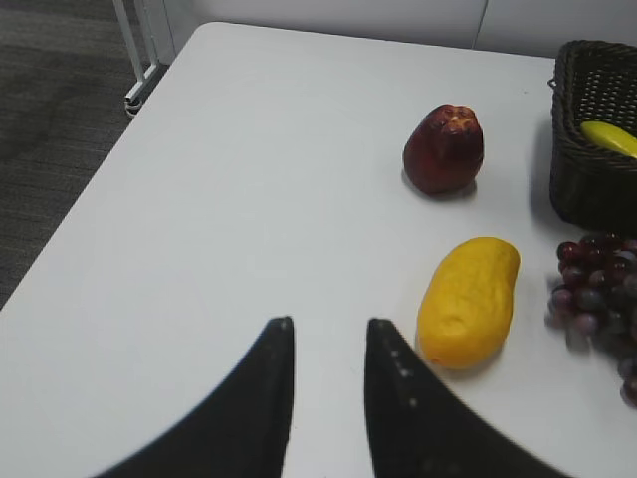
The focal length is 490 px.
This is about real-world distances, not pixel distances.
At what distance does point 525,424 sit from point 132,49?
1.567 meters

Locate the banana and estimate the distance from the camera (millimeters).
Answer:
(612, 136), 445 millimeters

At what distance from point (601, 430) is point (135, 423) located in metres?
0.309

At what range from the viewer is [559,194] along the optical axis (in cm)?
42.7

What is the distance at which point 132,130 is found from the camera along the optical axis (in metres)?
0.519

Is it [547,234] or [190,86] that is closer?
[547,234]

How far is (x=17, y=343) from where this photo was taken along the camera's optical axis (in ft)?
1.214

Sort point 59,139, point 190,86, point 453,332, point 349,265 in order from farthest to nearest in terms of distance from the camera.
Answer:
1. point 59,139
2. point 190,86
3. point 349,265
4. point 453,332

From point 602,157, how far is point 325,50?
0.369 metres

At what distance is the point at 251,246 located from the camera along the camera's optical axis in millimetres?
420

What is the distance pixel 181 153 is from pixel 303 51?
226 mm

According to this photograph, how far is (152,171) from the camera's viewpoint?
0.480 meters

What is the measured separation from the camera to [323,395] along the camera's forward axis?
1.118ft

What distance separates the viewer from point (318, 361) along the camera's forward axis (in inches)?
14.01

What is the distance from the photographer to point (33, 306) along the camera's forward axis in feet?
1.275

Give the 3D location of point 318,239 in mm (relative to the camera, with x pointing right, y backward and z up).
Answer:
(0, -425, -15)

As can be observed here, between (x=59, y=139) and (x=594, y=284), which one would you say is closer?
(x=594, y=284)

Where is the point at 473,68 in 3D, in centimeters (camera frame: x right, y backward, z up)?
(18.8, -59.9, 18.8)
